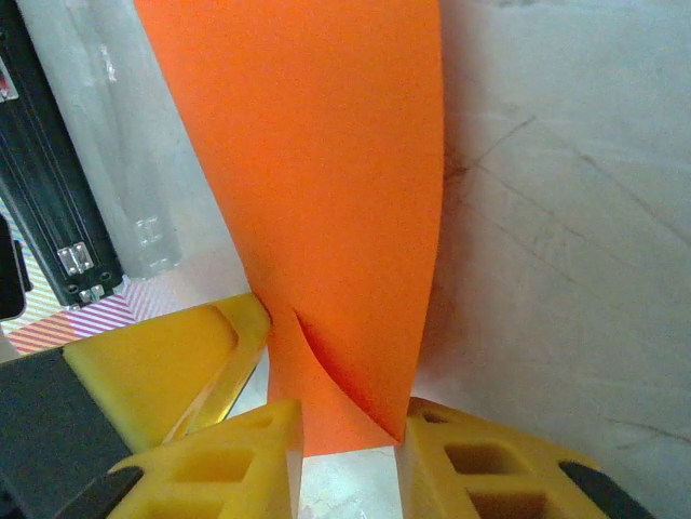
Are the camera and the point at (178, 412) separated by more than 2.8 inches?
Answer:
yes
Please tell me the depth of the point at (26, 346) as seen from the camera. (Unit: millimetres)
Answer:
roughly 584 millimetres
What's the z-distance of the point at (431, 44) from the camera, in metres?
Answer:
roughly 0.059 metres
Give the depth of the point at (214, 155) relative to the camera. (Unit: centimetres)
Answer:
roughly 12.8 centimetres
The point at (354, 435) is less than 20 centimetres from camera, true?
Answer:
yes
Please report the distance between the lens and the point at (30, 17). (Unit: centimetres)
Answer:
roughly 29.1 centimetres
